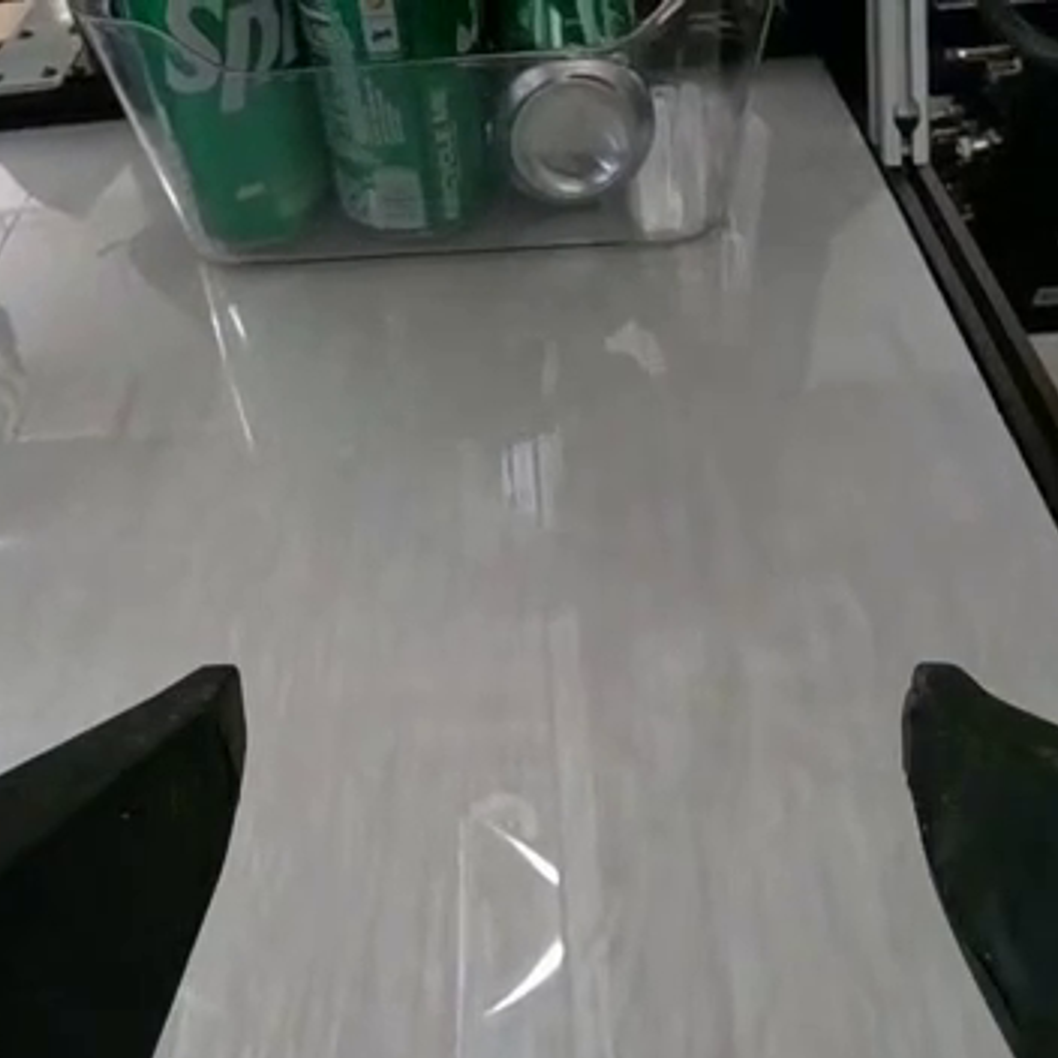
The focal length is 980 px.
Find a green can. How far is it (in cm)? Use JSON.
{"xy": [404, 109], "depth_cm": 35.0}
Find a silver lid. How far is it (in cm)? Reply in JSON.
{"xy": [578, 124], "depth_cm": 36.1}
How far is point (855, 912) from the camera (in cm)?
22.6
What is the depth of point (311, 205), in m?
0.393
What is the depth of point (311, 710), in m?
0.274
